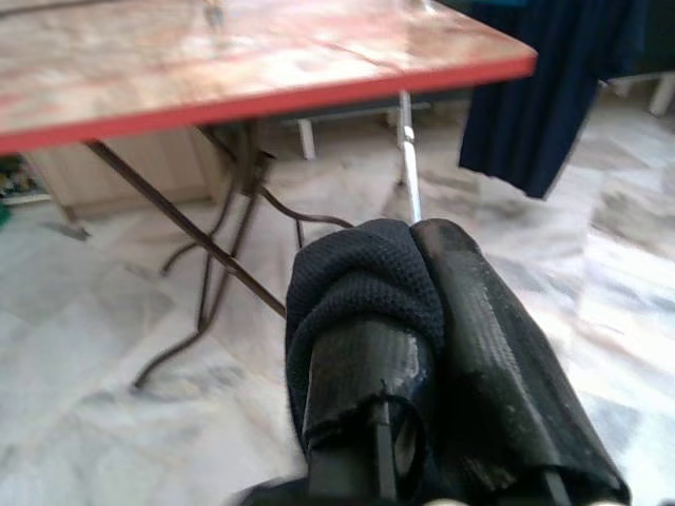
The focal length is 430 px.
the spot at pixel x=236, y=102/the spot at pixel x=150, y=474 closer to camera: The spot at pixel x=236, y=102
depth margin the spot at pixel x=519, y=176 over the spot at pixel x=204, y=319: 38 centimeters
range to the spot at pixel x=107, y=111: 41 centimeters
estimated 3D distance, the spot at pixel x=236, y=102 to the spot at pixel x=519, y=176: 112 centimeters
